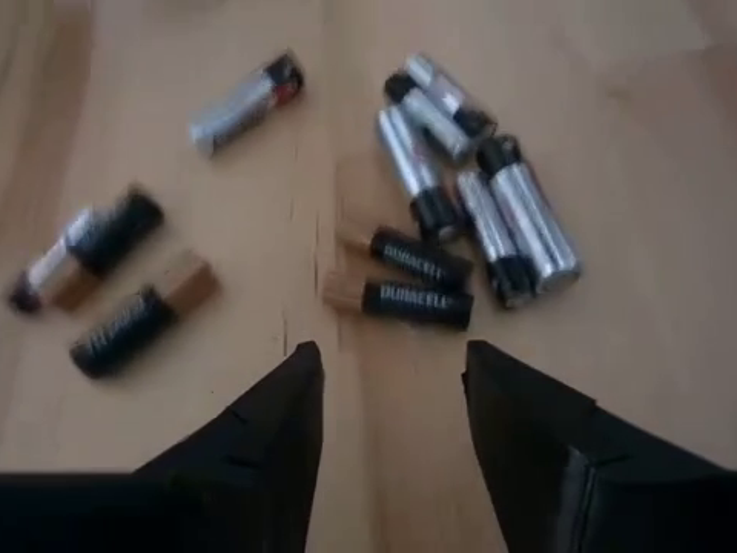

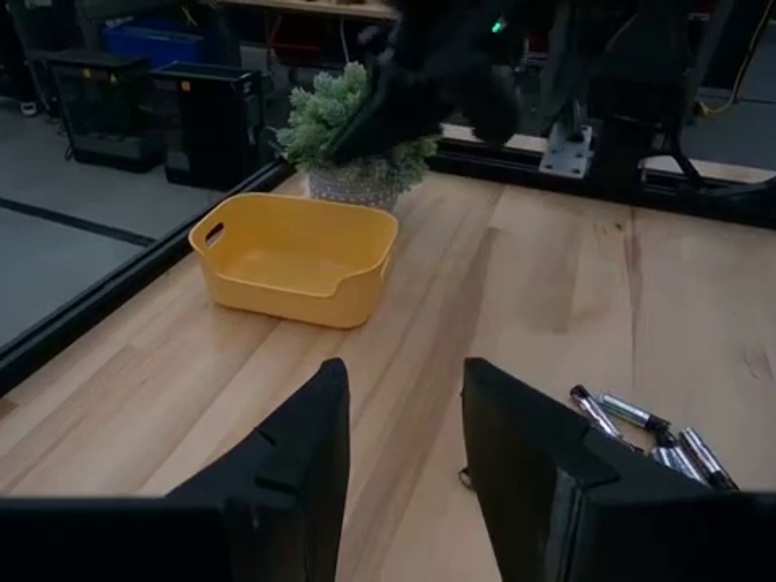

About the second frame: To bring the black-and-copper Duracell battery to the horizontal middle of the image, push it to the left.
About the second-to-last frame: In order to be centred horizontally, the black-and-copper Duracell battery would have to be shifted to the right.
